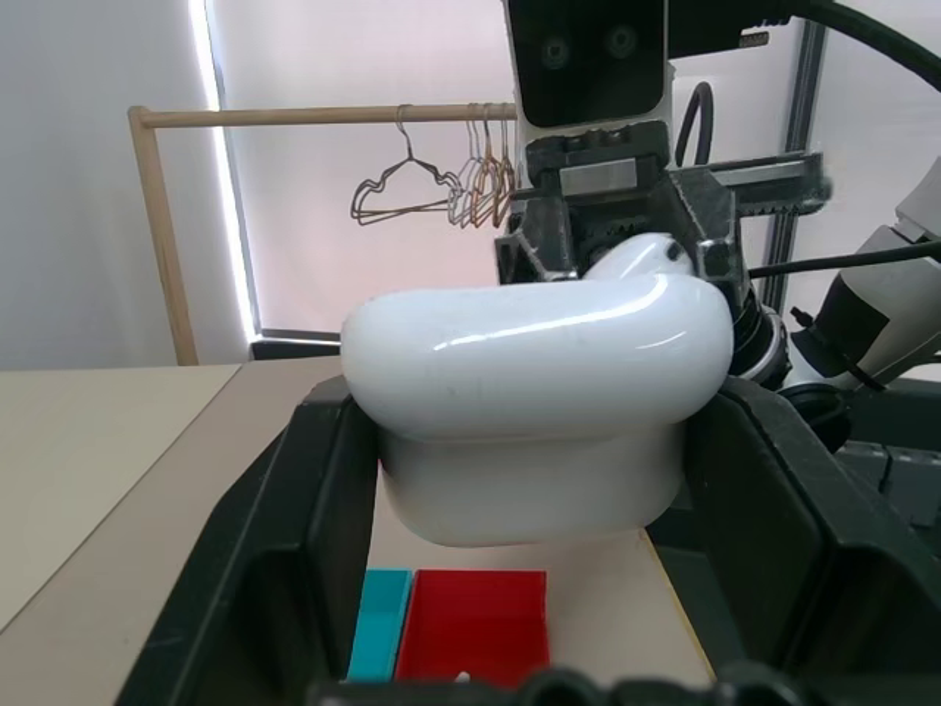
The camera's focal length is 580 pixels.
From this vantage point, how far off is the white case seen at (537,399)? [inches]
2.9
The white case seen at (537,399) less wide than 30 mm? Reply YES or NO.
NO
